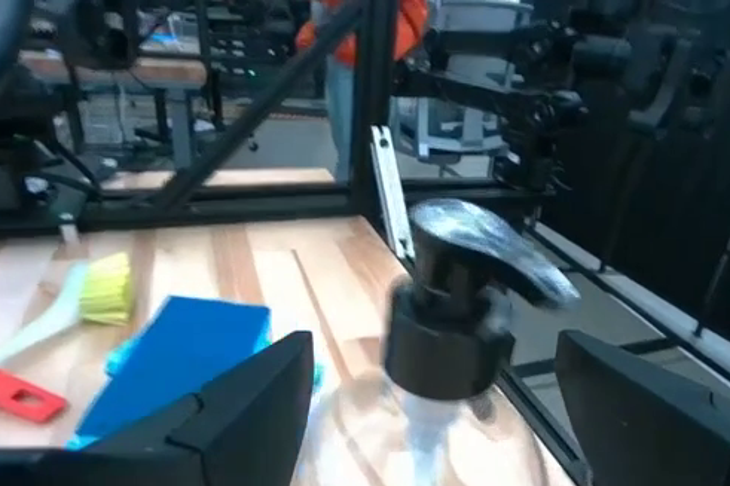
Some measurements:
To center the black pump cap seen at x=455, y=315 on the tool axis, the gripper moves 0.003 m to the right and 0.010 m up.
